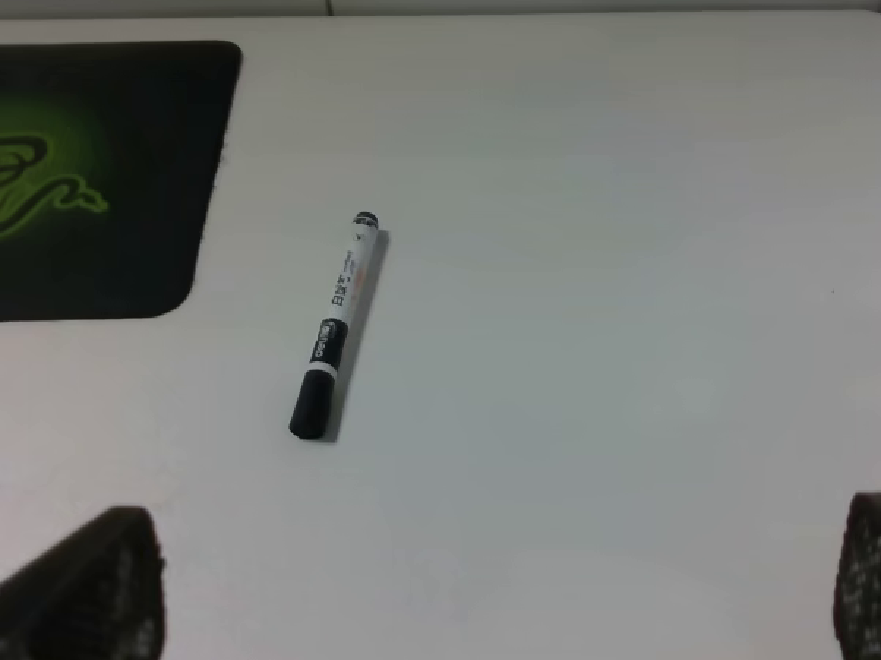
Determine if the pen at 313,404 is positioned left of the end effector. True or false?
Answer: true
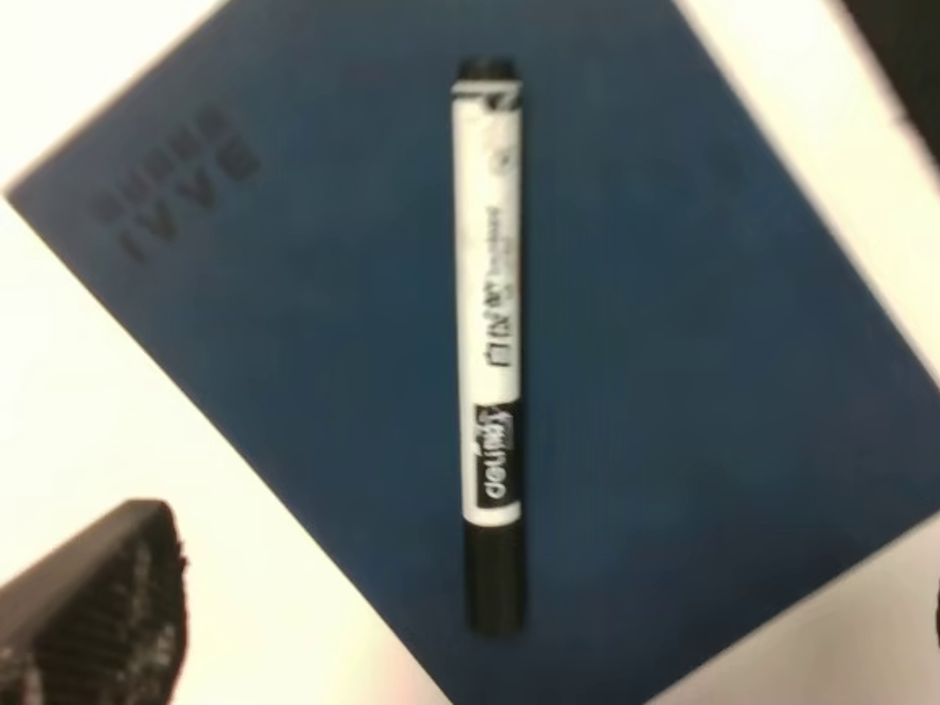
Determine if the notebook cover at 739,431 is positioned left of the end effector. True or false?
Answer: false
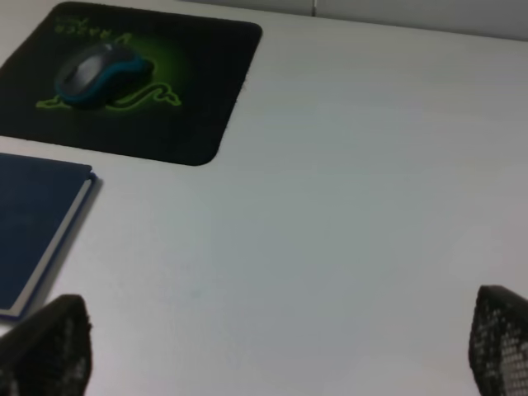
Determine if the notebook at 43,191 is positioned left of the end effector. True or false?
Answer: true
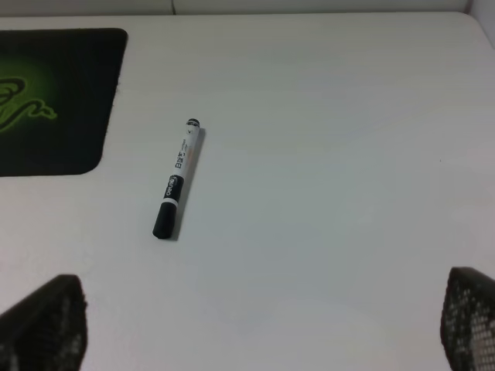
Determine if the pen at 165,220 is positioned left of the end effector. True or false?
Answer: true
